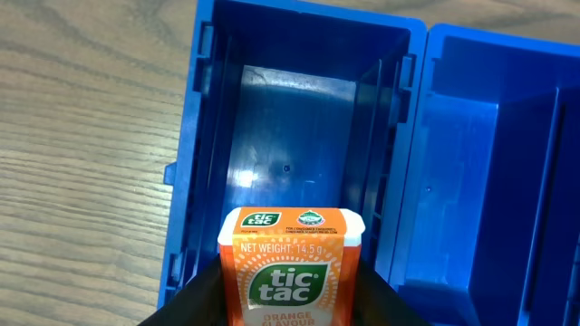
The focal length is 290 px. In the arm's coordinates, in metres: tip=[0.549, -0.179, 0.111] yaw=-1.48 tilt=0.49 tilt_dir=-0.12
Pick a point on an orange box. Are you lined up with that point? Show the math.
Orange box: at (292, 266)
Where the gripper would land: (284, 272)
Error right in the picture ≈ 0.001 m
Error up in the picture ≈ 0.010 m
Picture right, in the arm's axes = (cos(yaw), sin(yaw)) = (cos(-1.48), sin(-1.48)) = (0.091, -0.996)
Picture up, in the arm's axes = (-sin(yaw), cos(yaw)) = (0.996, 0.091)
Move = error right · picture right + error up · picture up = 0.001 · (0.091, -0.996) + 0.010 · (0.996, 0.091) = (0.010, 0.000) m
Target = tip + move = (0.549, -0.179) + (0.010, 0.000) = (0.559, -0.179) m
Length of the move = √(0.010² + 0.000²) = 0.010 m
Lined up (within 0.02 m)? 0.010 < 0.02, so yes
